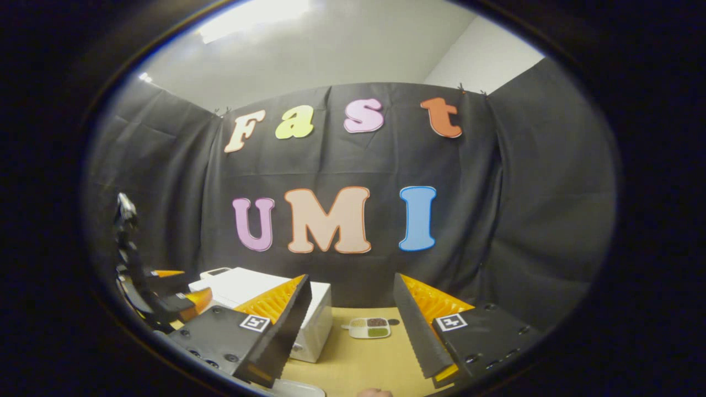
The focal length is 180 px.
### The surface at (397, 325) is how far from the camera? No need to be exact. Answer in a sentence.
The surface at (397, 325) appears at a camera distance of 0.51 m.

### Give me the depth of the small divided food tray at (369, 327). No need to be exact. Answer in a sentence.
The small divided food tray at (369, 327) sits 0.50 m from the camera.

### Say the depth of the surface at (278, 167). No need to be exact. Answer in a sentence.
The range from the camera to the surface at (278, 167) is 0.79 m.

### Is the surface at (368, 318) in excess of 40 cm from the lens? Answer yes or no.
Yes.

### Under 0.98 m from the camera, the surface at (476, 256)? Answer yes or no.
Yes.

